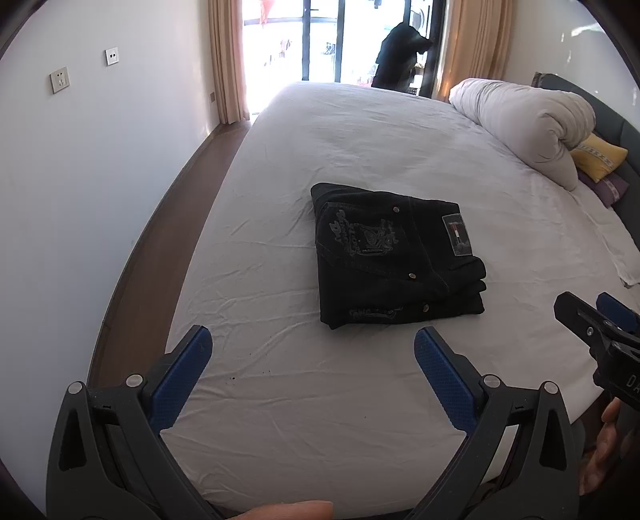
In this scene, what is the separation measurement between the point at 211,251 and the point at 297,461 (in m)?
0.342

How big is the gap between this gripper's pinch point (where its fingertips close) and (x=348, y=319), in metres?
0.175

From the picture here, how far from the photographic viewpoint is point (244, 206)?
0.472 meters

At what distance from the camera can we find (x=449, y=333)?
1.044ft

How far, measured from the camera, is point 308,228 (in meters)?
0.442

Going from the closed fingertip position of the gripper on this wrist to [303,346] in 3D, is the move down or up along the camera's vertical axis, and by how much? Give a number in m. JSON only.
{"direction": "down", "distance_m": 0.077}

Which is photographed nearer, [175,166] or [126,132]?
[126,132]

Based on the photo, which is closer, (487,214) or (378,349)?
(378,349)

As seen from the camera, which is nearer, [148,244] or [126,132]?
[126,132]

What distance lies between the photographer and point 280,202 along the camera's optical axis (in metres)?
0.484

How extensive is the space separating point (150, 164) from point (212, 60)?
107.2 cm

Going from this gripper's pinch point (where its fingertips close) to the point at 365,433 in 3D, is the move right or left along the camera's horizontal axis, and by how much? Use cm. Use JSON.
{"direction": "right", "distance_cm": 5.8}

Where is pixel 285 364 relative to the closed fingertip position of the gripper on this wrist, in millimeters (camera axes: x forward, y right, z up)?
(157, -39, -96)

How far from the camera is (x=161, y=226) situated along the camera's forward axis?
4.545 ft

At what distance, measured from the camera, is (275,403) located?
0.255 metres

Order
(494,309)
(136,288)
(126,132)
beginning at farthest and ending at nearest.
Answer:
(136,288)
(126,132)
(494,309)

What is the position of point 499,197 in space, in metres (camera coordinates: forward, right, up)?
(0.582, 0.554, 0.190)

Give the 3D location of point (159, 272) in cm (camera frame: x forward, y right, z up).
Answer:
(116.9, -86.8, -7.2)

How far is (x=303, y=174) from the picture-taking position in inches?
21.95

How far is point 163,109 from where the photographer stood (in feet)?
3.539

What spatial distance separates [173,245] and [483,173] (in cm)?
156.7

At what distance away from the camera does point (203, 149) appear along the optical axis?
1878 mm

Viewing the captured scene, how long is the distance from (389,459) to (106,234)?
1.362 meters

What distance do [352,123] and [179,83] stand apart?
1262 millimetres

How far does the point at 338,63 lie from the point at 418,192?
236.1cm

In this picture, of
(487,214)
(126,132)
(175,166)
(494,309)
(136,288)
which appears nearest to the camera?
(494,309)

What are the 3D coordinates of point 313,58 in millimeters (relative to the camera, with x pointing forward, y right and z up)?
(1891, -32, 2040)
